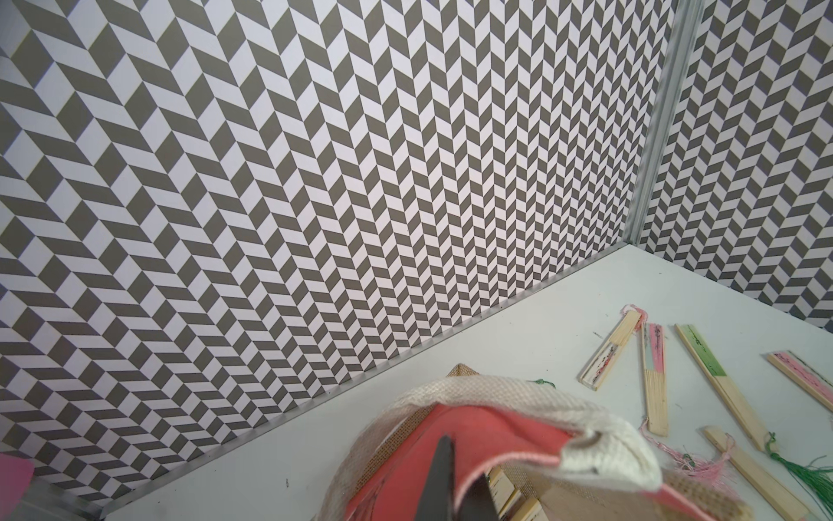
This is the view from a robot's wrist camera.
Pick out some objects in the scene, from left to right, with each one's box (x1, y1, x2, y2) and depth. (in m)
- pink object: [640, 419, 739, 499]; 0.360 m
- pink object: [648, 323, 664, 373]; 0.531 m

